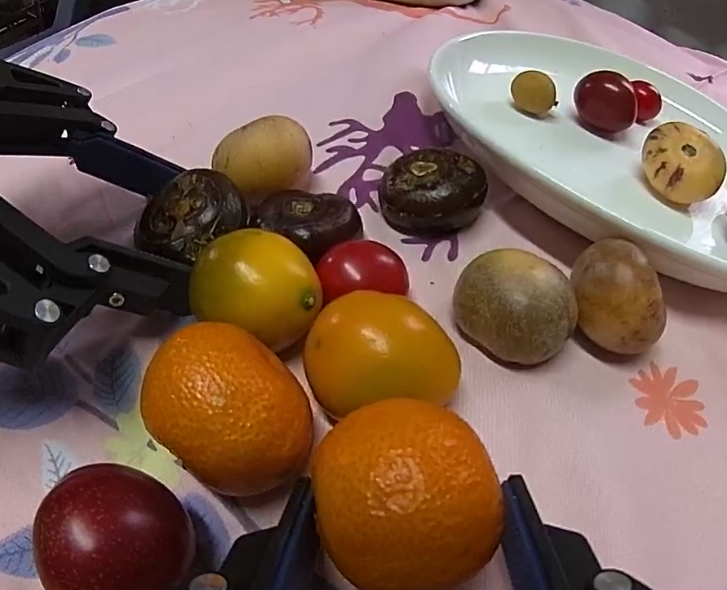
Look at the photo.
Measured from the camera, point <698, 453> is 13.5 cm away.
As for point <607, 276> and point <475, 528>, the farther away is point <607, 276>.
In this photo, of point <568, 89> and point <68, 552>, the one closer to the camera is point <68, 552>.
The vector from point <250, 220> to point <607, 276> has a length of 12.6 cm.
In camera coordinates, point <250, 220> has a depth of 18.0 cm.
